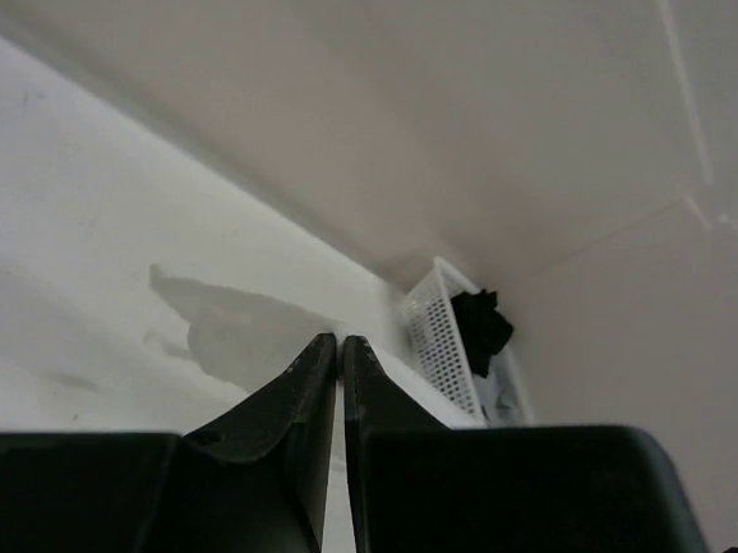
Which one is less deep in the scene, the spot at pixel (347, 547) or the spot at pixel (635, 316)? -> spot at pixel (347, 547)
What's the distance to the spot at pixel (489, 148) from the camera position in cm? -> 73.8
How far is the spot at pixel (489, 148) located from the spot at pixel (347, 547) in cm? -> 56.0
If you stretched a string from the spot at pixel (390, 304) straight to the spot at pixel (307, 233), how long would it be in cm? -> 21.4
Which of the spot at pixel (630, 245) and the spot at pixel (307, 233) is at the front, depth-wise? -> spot at pixel (307, 233)
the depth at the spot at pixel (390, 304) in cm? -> 89.4
